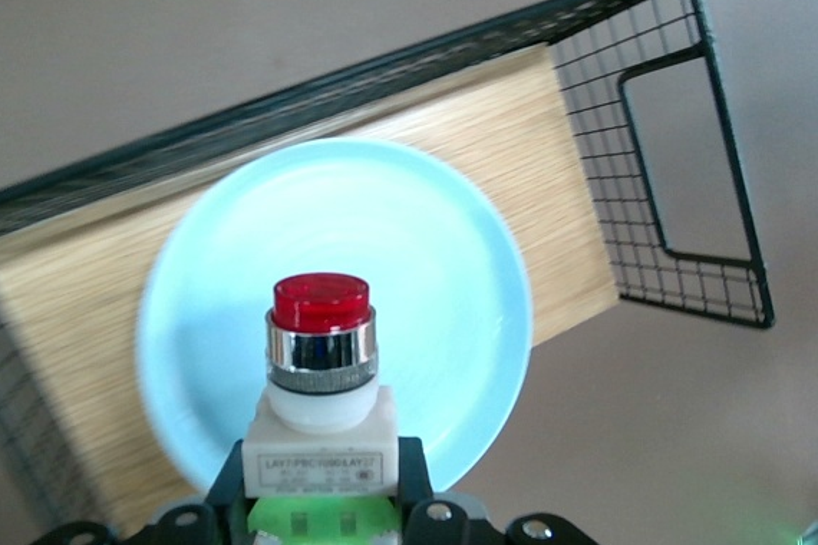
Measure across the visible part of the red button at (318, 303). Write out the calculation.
True span ≈ 2.3 cm
Opposite edges: (274, 303), (369, 303)
Apparent span = 369 - 274 = 95 px
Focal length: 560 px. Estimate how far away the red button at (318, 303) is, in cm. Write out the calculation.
Depth = focal length × true span / apparent span = 560 × 2.3 / 95 = 13.6 cm
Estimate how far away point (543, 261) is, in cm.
29.6
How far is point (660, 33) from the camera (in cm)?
49.4
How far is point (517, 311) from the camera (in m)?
0.275
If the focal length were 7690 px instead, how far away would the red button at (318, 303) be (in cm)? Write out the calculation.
Depth = focal length × true span / apparent span = 7690 × 2.3 / 95 = 186.2 cm
